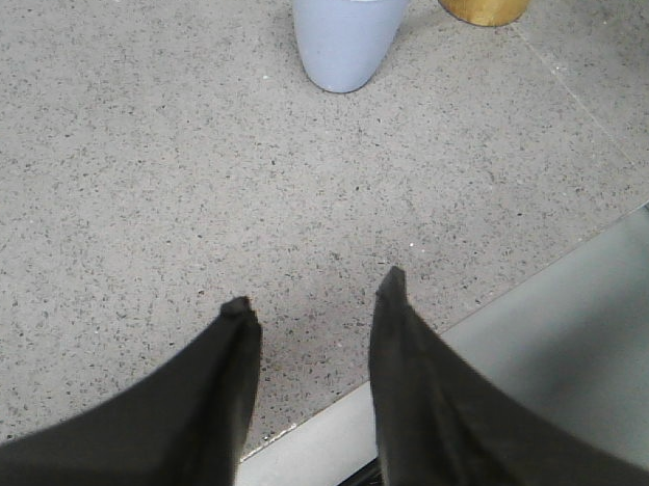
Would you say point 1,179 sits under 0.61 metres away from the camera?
Yes
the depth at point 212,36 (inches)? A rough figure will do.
15 inches
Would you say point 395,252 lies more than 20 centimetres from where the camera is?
Yes
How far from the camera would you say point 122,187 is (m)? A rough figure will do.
0.34 metres
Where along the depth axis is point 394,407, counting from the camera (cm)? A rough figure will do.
10 centimetres
